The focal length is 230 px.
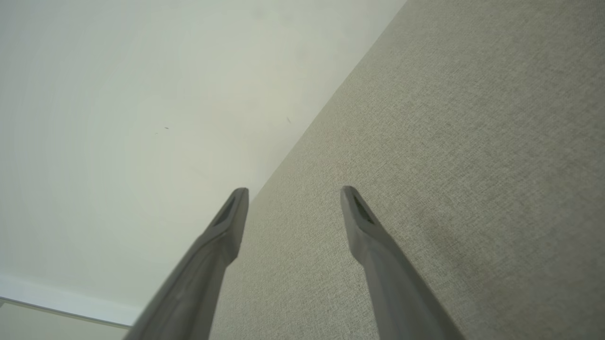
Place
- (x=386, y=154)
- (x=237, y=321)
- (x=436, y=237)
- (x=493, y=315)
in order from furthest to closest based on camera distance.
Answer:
(x=237, y=321), (x=386, y=154), (x=436, y=237), (x=493, y=315)

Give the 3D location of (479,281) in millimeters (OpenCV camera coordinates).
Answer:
(94, 50, 119)

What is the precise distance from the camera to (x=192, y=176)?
2.193 ft

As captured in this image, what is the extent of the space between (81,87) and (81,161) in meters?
0.220

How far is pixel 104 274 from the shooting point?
0.914m

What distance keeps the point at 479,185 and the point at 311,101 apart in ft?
1.579

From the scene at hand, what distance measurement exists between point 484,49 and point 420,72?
2.13 inches

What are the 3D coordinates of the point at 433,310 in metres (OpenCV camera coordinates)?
(0.032, 0.030, 0.054)

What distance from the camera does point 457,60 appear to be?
18.3 cm

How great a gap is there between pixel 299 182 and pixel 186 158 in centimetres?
44.8

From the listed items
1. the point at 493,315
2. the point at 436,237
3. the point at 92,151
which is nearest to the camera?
the point at 493,315

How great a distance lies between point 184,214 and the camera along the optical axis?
75.6 cm

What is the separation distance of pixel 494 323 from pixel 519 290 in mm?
20

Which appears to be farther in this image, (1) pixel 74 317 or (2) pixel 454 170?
(1) pixel 74 317

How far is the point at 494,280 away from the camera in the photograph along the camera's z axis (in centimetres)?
11.4

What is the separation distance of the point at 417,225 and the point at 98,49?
2.233 ft

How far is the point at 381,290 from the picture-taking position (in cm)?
6.5

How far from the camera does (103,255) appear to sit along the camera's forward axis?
0.852m

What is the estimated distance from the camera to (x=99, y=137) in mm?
582

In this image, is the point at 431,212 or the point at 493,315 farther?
the point at 431,212

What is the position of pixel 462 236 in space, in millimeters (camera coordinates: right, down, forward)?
(94, 29, 133)

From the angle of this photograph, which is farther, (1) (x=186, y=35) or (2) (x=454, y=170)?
(1) (x=186, y=35)

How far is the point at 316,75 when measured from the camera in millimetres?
527
